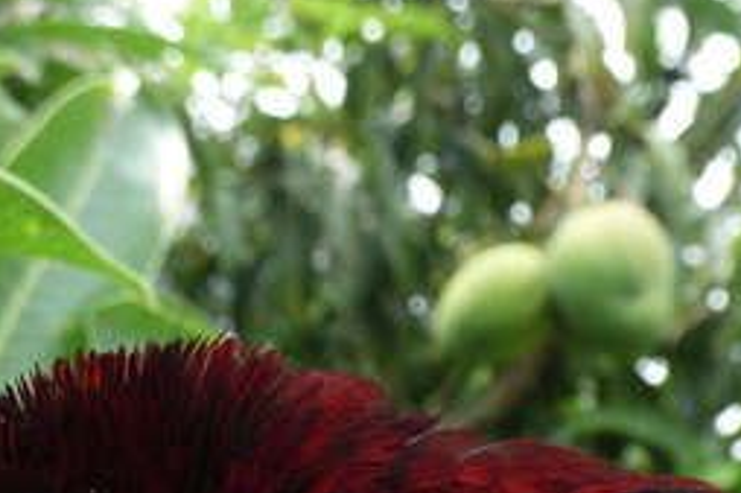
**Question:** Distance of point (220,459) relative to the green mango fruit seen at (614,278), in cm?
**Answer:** About 57.8 centimetres.

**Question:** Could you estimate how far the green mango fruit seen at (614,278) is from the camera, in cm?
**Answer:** About 113.3 centimetres.

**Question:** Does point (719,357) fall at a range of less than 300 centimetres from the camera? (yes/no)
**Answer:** Yes.

